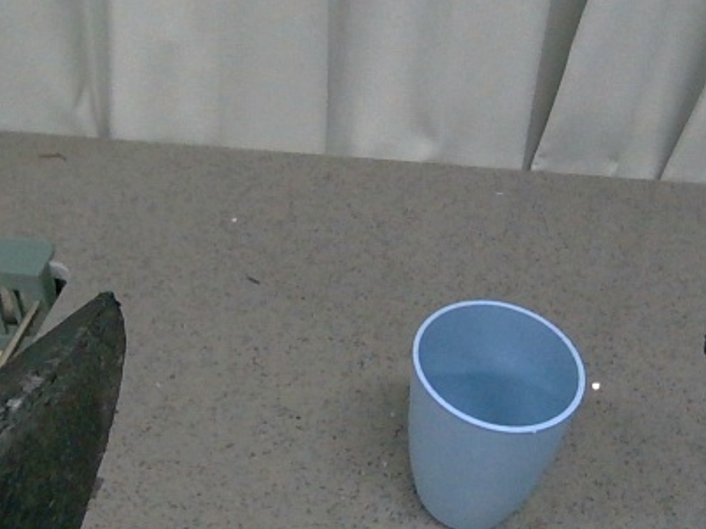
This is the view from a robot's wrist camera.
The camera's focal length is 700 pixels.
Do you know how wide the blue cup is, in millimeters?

75

